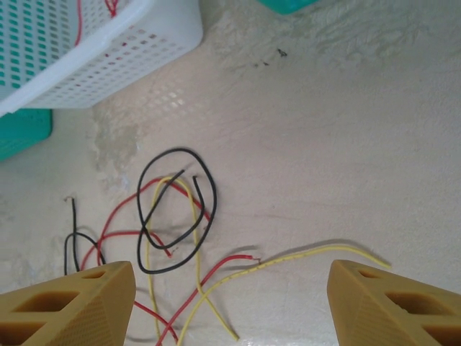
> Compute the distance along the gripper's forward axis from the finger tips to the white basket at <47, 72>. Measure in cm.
The white basket at <47, 72>: 17.4 centimeters.
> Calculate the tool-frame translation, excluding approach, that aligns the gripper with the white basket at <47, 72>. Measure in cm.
Go 15.3 centimeters to the left and 4.1 centimeters up.
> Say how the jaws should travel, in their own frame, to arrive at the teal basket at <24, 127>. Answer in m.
Using the gripper's own axes, the move from the fingertips to the teal basket at <24, 127> is 0.272 meters to the left, 0.043 meters down and 0.283 meters forward.
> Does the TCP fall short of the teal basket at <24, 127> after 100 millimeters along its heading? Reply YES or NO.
YES
